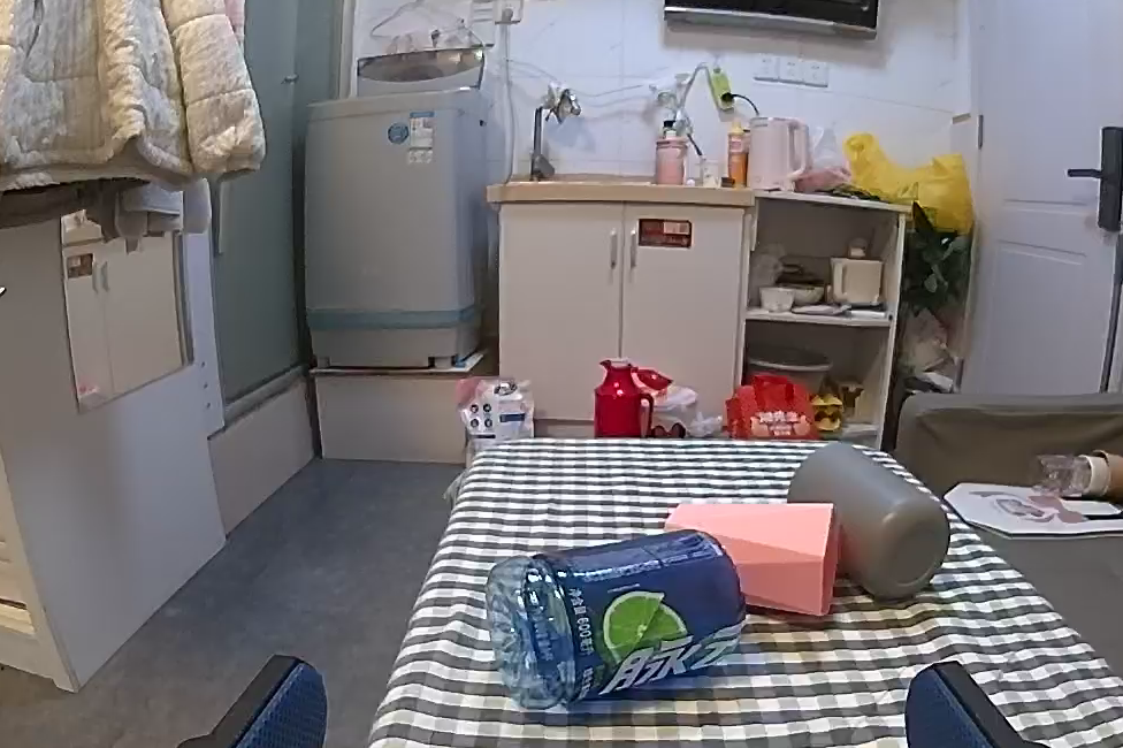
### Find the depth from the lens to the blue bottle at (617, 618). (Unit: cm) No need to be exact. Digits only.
30

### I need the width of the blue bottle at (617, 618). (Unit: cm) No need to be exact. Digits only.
7

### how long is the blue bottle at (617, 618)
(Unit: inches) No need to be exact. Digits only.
5

